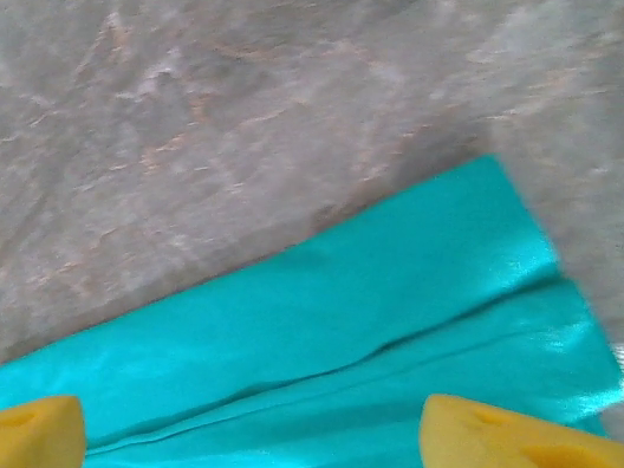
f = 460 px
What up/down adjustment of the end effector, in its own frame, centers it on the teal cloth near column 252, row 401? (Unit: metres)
0.062 m down
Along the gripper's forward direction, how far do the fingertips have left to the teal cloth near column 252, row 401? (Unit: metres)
Roughly 0.066 m
